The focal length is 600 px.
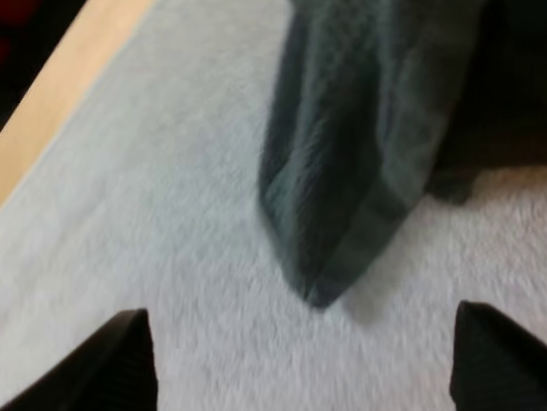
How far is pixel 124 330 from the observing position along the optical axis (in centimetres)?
10.5

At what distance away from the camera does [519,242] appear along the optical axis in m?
0.180

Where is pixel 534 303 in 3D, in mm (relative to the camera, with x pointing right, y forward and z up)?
(76, 176, -28)

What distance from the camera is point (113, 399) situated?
96mm

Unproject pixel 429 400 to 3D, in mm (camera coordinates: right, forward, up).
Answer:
(50, 194, -63)

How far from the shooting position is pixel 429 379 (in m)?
0.195

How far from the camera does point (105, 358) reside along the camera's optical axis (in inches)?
3.73

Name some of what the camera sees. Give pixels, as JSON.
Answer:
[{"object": "towel", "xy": [374, 117]}]

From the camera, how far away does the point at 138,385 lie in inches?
4.23

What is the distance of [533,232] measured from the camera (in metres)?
0.178

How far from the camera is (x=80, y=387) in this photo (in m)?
0.085
